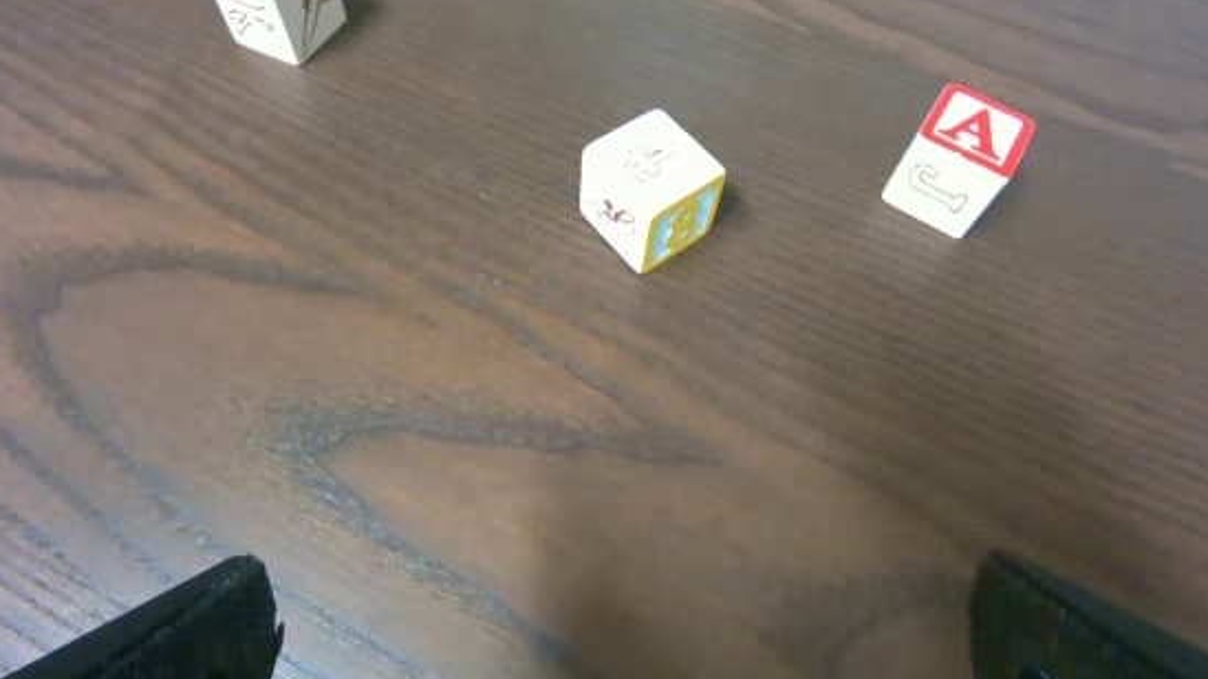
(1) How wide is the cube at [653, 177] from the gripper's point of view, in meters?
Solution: approximately 0.043 m
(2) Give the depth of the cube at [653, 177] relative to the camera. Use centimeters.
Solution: approximately 20.2 cm
